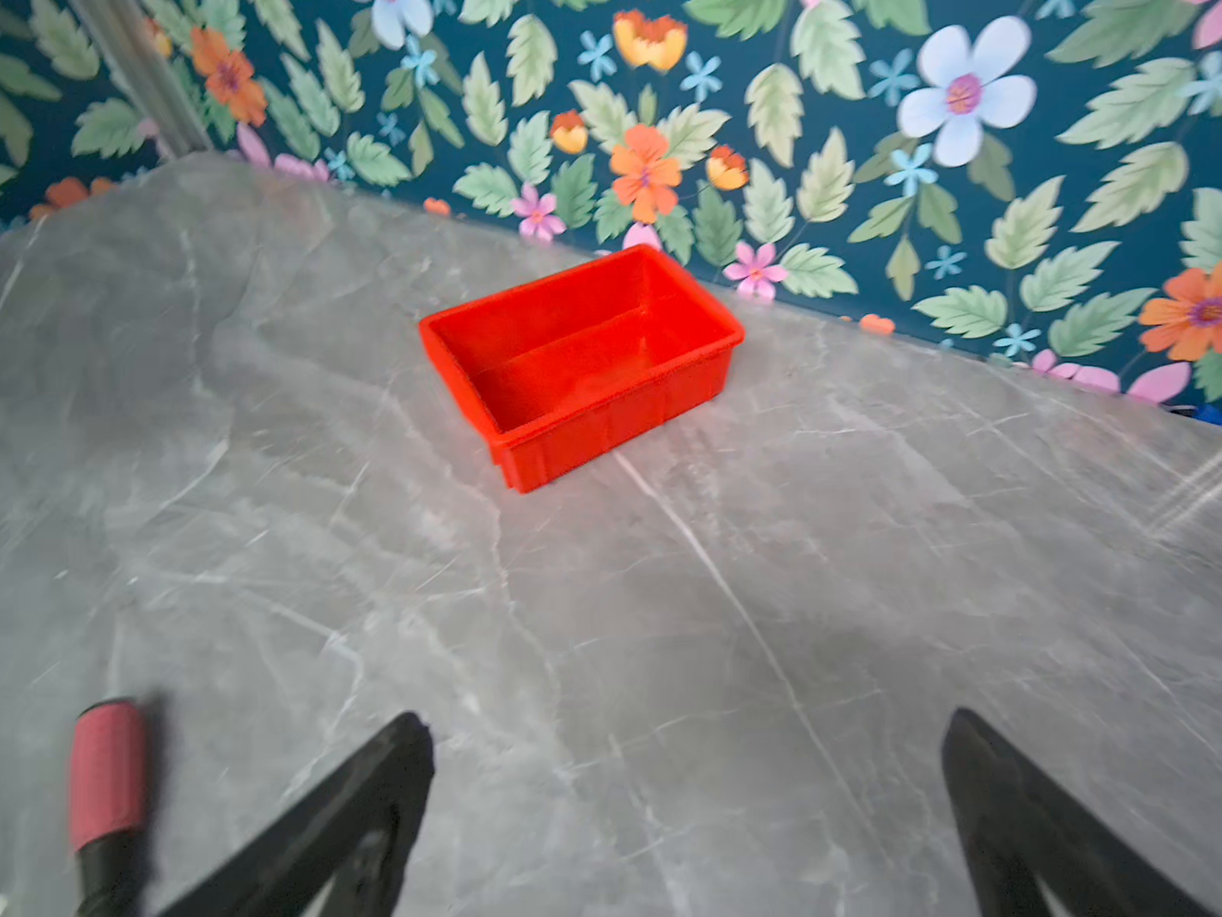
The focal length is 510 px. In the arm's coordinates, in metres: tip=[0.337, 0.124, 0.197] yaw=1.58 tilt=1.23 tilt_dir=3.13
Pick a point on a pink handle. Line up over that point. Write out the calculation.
Pink handle: pixel (107, 775)
Where the gripper would land: (636, 879)
Error right in the picture ≈ -0.235 m
Error up in the picture ≈ 0.028 m
Picture right, in the arm's axes = (cos(yaw), sin(yaw)) = (cos(1.58), sin(1.58)) = (-0.009, 1.000)
Picture up, in the arm's axes = (-sin(yaw), cos(yaw)) = (-1.000, -0.009)
Move = error right · picture right + error up · picture up = -0.235 · (-0.009, 1.000) + 0.028 · (-1.000, -0.009) = (-0.026, -0.235) m
Target = tip + move = (0.337, 0.124) + (-0.026, -0.235) = (0.311, -0.111) m
Distance to move = √((-0.026)² + (-0.235)²) = 0.236 m
Lined up before moving (within 0.02 m)? 0.236 ≥ 0.02, so no
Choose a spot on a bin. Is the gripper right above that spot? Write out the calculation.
Bin: pixel (615, 421)
Where the gripper would land: (636, 879)
Error right in the picture ≈ -0.024 m
Error up in the picture ≈ 0.229 m
Picture right, in the arm's axes = (cos(yaw), sin(yaw)) = (cos(1.58), sin(1.58)) = (-0.009, 1.000)
Picture up, in the arm's axes = (-sin(yaw), cos(yaw)) = (-1.000, -0.009)
Move = error right · picture right + error up · picture up = -0.024 · (-0.009, 1.000) + 0.229 · (-1.000, -0.009) = (-0.229, -0.026) m
Target = tip + move = (0.337, 0.124) + (-0.229, -0.026) = (0.108, 0.098) m
Distance to move = √((-0.229)² + (-0.026)²) = 0.230 m
Lined up (within 0.02 m)? 0.230 ≥ 0.02, so no
